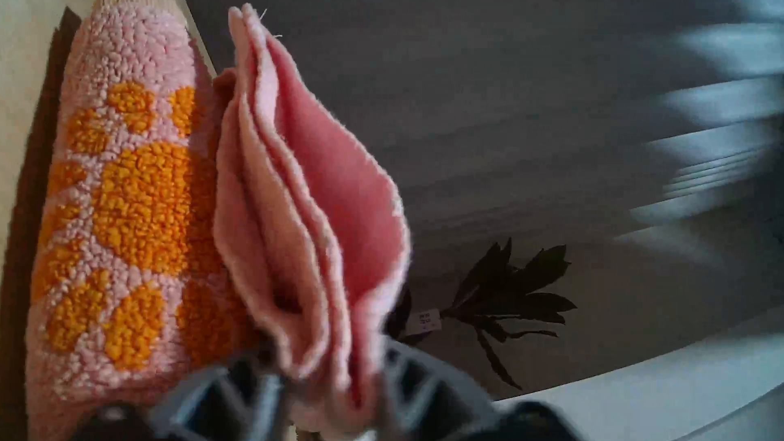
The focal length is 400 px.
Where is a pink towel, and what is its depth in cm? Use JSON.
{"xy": [135, 301], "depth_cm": 9.6}
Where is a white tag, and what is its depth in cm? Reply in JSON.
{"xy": [425, 321], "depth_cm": 134.5}
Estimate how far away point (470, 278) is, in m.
1.380
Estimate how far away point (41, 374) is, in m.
0.085
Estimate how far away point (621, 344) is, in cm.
147.1
